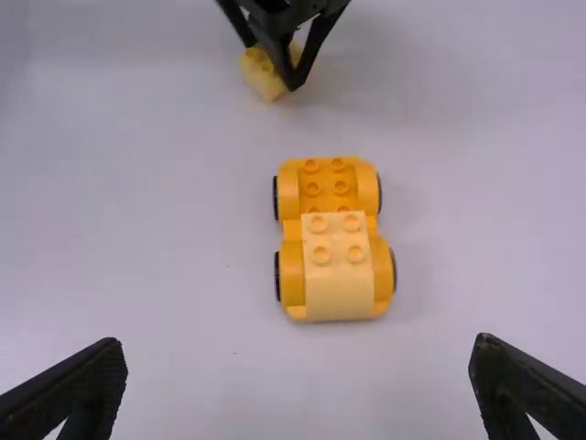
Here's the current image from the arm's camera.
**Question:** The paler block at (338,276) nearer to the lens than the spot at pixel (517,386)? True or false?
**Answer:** False

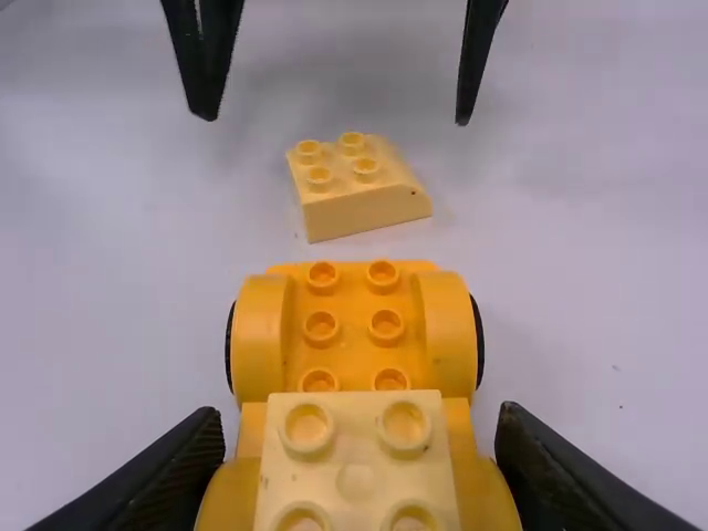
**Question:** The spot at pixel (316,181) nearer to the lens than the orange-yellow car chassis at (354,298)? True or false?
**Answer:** False

